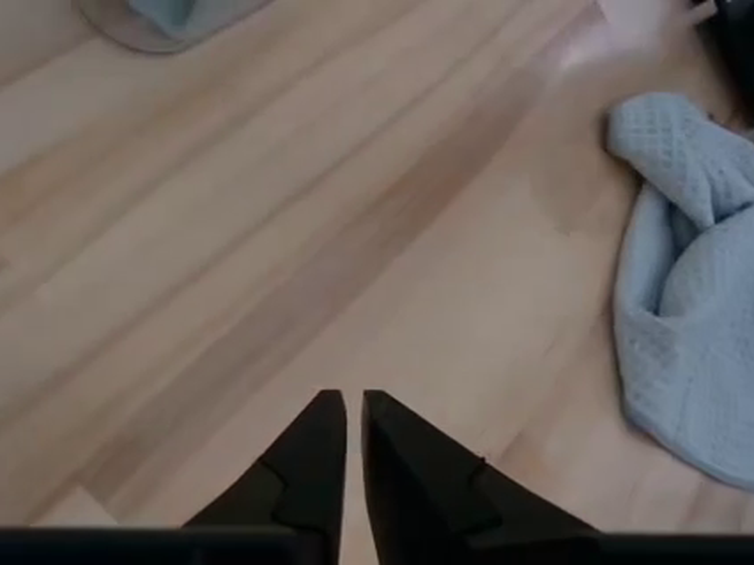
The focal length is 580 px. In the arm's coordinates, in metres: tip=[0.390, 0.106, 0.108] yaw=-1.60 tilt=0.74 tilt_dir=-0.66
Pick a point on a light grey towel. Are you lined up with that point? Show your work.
Light grey towel: pixel (740, 294)
Going straight down, the gripper lands at: (188, 440)
Gap right in the image ≈ 0.330 m
Gap up in the image ≈ 0.091 m
Image right, in the arm's axes = (cos(yaw), sin(yaw)) = (cos(-1.60), sin(-1.60)) = (-0.029, -1.000)
Image up, in the arm's axes = (-sin(yaw), cos(yaw)) = (1.000, -0.029)
Move = gap right * image right + gap up * image up = 0.330 * (-0.029, -1.000) + 0.091 * (1.000, -0.029) = (0.081, -0.333) m
Goal = tip + move = (0.390, 0.106) + (0.081, -0.333) = (0.471, -0.227) m
Length of the move = sqrt(0.081^2 + (-0.333)^2) = 0.343 m
Lined up (within 0.02 m)? 0.343 >= 0.02, so no
